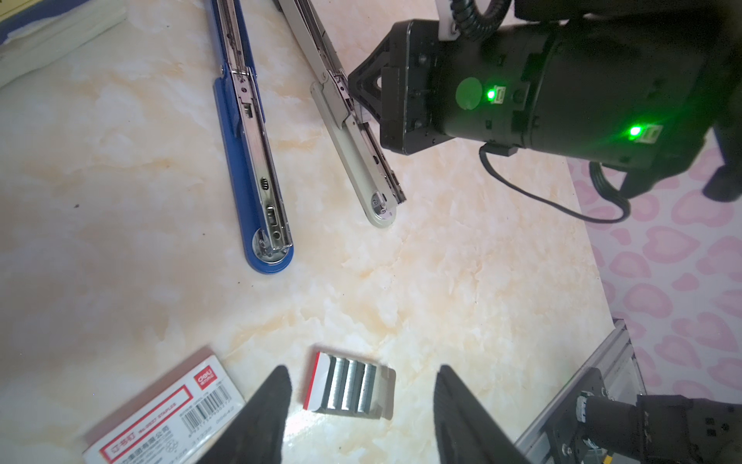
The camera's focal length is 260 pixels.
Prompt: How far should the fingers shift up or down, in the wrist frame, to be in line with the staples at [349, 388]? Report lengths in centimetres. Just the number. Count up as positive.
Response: -12.0

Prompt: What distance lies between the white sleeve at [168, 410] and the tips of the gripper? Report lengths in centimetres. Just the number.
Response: 13.6

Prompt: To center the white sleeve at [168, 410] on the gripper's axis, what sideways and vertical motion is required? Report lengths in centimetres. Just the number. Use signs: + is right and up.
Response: -11.2, -6.9

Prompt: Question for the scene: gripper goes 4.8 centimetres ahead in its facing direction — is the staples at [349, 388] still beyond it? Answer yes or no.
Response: Yes.

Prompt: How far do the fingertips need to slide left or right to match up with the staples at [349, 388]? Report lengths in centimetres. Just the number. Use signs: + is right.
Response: -0.9

